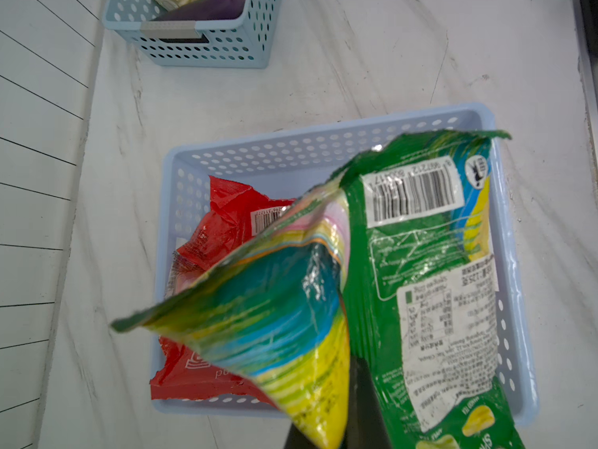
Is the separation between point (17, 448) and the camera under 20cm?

No.

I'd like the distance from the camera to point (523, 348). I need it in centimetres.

19.7cm.

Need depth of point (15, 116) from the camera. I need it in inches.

16.0in from the camera.

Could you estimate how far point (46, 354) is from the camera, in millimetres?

About 408mm from the camera.

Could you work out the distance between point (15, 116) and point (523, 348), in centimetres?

Roughly 64.8cm in a straight line.

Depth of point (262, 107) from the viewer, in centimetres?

38.0cm, roughly.

